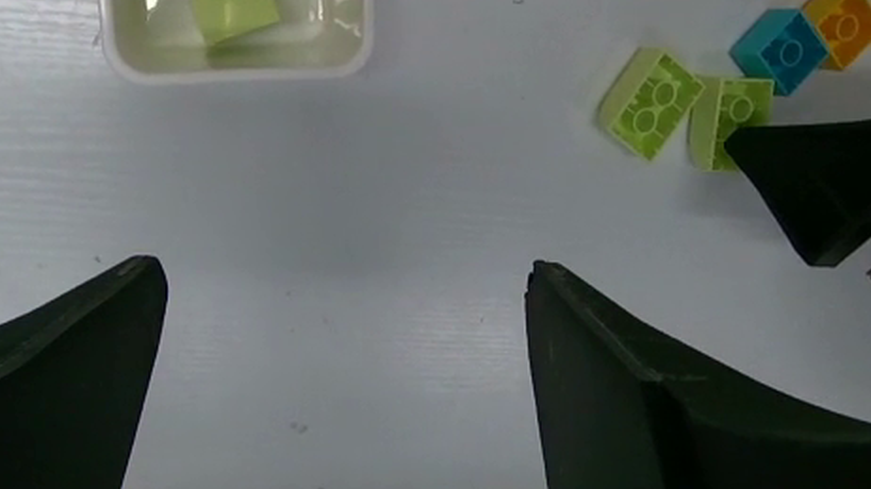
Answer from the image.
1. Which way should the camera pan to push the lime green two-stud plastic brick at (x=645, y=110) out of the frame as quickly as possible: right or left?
left
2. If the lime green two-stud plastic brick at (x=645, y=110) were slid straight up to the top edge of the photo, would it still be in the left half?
no
